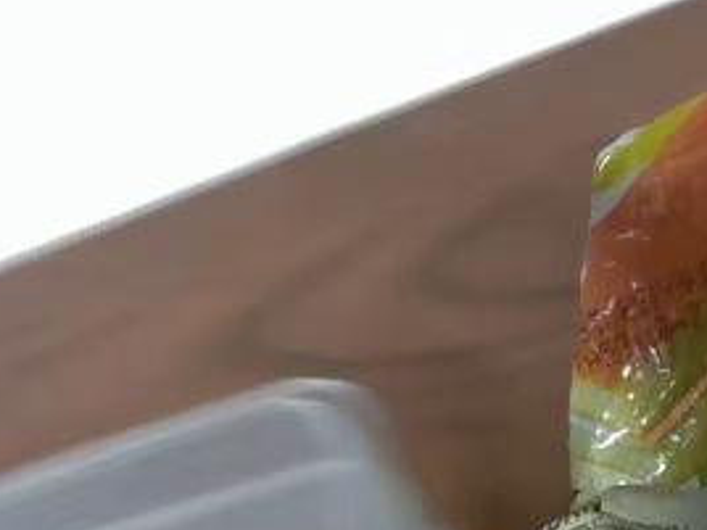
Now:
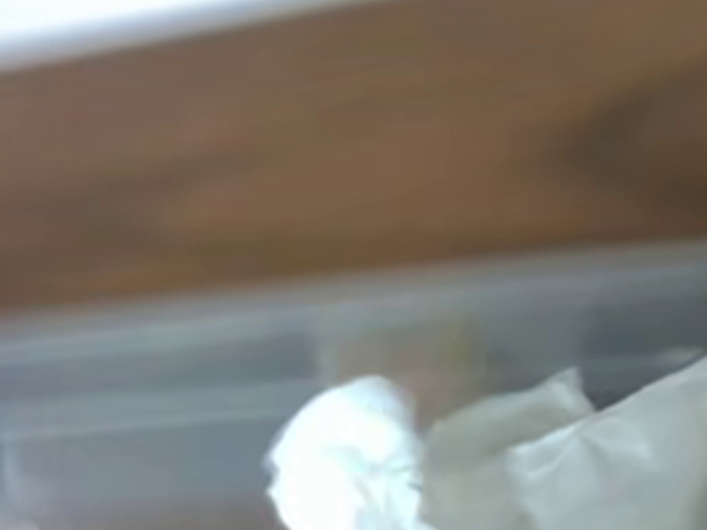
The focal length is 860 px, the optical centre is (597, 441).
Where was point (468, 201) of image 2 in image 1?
[155, 411]
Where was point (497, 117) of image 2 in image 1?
[172, 335]
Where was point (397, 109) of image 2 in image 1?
[93, 345]
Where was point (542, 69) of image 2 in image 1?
[204, 289]
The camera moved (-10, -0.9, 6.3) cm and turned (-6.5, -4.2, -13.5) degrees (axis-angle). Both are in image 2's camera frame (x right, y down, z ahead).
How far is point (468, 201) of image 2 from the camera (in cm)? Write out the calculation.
Match in image 1: (155, 411)
Lens distortion: small
Without the rotation = (155, 411) rotated by (6.5, 4.2, 13.5) degrees = (255, 222)
Disparity in x = 255 - 468 = -213 px
Pixels from centre = 255 - 597 = -342 px
Depth = (focal length * move right - pixels from centre * move ahead) / disparity = (860 * (-10) - (-342) * 6.3) / (-213) = (-8600 - (-2154.6)) / (-213) = -6445.4 / (-213) = 30.3 cm
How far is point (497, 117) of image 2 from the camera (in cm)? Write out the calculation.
Match in image 1: (172, 335)
Lens distortion: small
Without the rotation = (172, 335) rotated by (6.5, 4.2, 13.5) degrees = (284, 150)
Disparity in x = 284 - 497 = -213 px
Pixels from centre = 284 - 597 = -313 px
Depth = (focal length * move right - pixels from centre * move ahead) / disparity = (860 * (-10) - (-313) * 6.3) / (-213) = (-8600 - (-1971.9)) / (-213) = -6628.1 / (-213) = 31.1 cm
